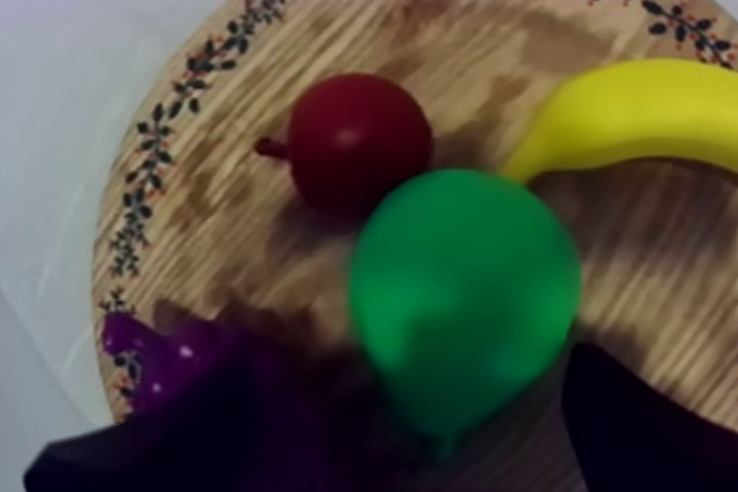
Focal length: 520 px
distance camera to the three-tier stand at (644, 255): not in the image
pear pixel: (463, 298)
